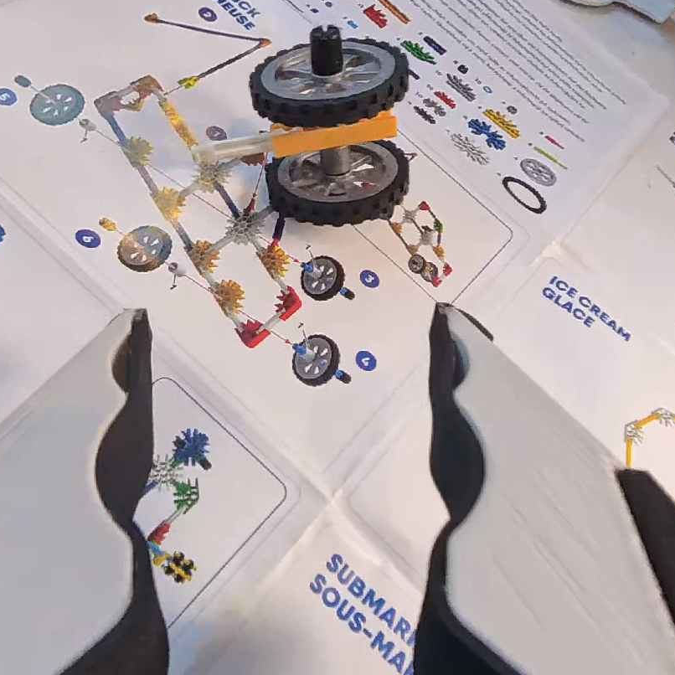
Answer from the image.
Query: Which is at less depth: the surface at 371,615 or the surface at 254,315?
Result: the surface at 371,615
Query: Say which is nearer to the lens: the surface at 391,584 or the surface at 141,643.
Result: the surface at 141,643
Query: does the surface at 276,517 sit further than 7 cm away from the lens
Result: yes
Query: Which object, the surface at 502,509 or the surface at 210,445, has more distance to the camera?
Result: the surface at 210,445
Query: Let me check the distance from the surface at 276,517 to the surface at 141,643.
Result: 10.1 cm
